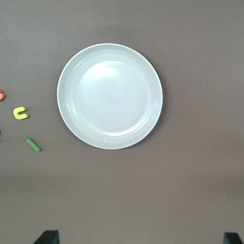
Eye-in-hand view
Question: What's the straight-line gap from fingertip to the beige plate at column 110, row 95?
(A) 414 mm
(B) 628 mm
(C) 1445 mm
(D) 953 mm
Answer: A

